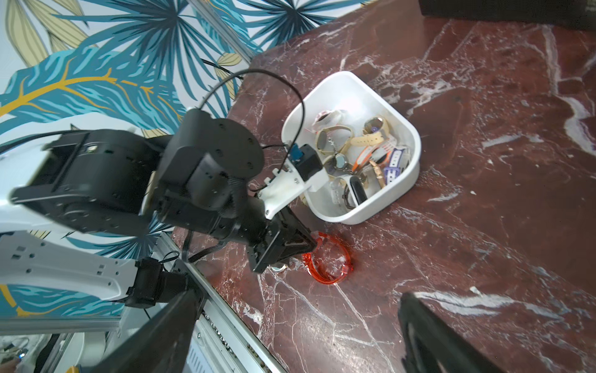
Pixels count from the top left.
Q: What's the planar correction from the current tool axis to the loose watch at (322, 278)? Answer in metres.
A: Right 0.043 m / down 0.175 m.
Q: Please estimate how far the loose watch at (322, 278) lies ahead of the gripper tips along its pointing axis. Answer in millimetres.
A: 162 mm.
